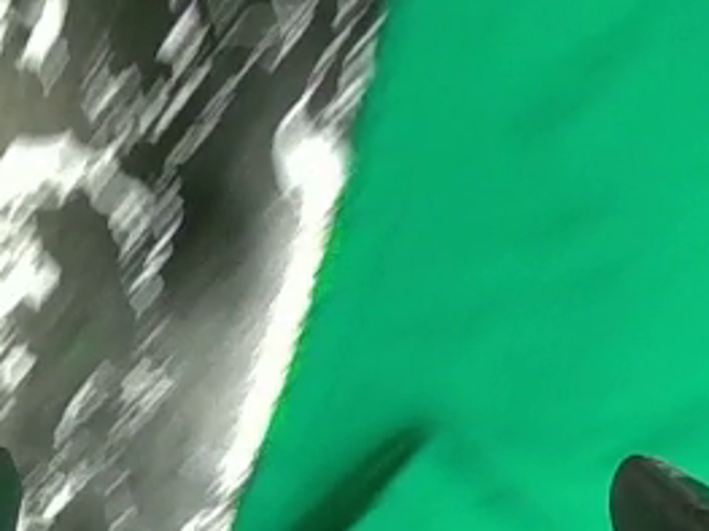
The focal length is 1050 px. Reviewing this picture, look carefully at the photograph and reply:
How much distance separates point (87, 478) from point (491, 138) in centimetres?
15.8

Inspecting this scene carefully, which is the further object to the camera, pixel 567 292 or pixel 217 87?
pixel 567 292

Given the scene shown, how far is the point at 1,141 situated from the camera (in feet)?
0.958

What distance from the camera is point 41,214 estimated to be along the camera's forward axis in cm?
29.7

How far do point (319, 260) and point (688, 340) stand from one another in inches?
4.88

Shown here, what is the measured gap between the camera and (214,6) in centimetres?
29.8

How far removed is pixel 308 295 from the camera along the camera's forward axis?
0.315m

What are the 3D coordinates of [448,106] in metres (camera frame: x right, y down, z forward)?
(0.028, -0.046, 0.315)

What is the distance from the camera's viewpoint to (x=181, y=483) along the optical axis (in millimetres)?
316

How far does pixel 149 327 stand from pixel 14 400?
1.76 inches

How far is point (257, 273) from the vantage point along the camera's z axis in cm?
31.2

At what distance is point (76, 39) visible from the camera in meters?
0.292

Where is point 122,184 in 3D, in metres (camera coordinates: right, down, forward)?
(-0.066, -0.023, 0.301)

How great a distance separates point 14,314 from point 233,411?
7.0 cm

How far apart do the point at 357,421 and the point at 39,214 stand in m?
0.113

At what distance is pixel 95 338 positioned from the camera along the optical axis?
30.5 cm

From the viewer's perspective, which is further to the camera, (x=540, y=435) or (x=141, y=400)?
(x=540, y=435)

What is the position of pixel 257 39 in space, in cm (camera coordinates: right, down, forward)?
(-2.8, -6.4, 30.2)

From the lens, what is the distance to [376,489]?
1.072 ft

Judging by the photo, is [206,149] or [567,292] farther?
[567,292]

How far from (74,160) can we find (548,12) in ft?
0.474
